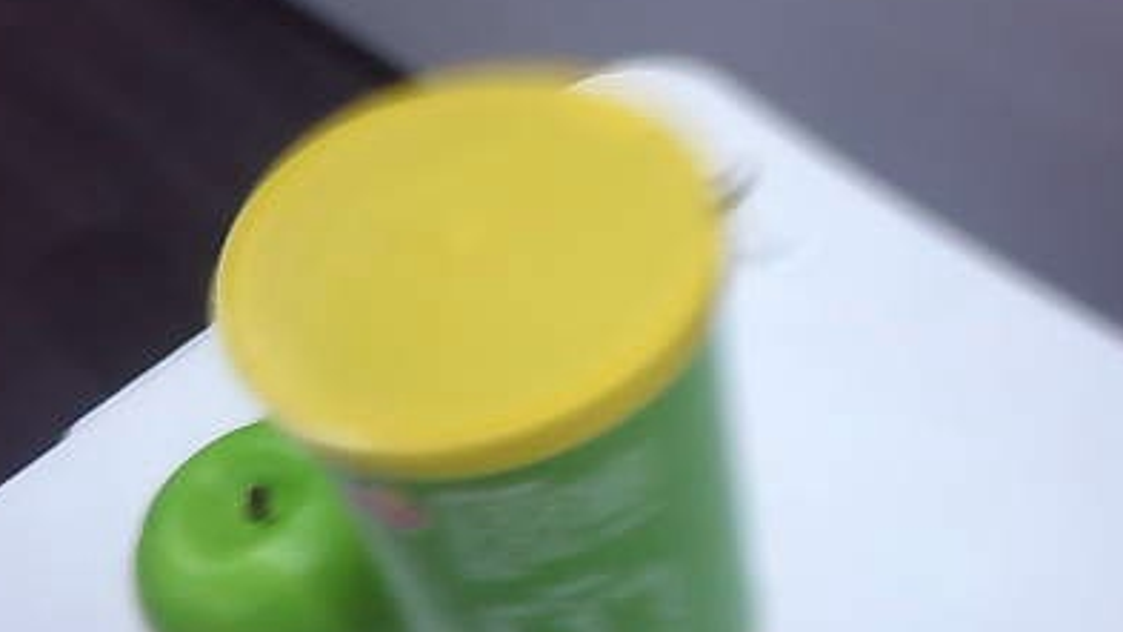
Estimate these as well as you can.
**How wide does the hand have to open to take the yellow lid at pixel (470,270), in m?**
0.066 m

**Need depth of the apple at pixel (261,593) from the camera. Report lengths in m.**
0.325 m

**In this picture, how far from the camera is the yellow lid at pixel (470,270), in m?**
0.173 m

